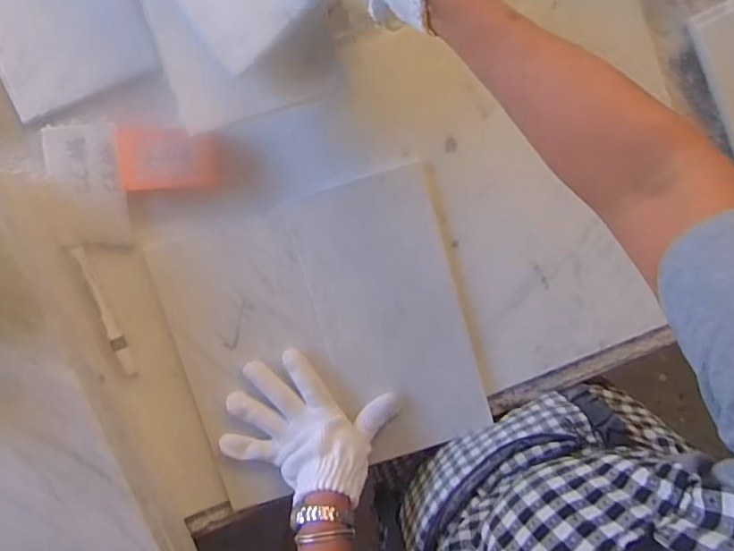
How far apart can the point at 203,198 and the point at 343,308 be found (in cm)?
18.4

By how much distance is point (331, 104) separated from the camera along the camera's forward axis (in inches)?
21.48

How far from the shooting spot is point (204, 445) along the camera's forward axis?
24.81 inches

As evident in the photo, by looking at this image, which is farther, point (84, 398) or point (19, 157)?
point (19, 157)

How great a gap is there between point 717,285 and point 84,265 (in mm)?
558

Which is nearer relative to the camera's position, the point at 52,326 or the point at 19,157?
the point at 52,326

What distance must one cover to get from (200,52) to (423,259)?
29.3cm

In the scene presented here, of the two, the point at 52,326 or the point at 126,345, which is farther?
the point at 126,345

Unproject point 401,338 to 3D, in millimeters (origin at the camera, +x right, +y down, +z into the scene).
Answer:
(38, 68, 622)

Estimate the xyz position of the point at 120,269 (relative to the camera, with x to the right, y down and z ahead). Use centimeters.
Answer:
(-25.8, -0.6, 60.0)

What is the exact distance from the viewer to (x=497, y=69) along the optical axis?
1.371 ft

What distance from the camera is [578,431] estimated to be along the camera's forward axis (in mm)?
544

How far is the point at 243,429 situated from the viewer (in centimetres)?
61.0

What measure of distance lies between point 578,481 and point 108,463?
1.439 ft

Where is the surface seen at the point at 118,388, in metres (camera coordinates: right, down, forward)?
(-0.261, 0.119, 0.604)

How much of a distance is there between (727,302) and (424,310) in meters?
0.35

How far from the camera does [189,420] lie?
62.8 centimetres

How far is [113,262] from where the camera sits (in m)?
0.60

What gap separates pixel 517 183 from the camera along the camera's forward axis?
0.63m

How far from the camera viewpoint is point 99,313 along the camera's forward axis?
59.9cm

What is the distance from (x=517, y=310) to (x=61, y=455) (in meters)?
0.49
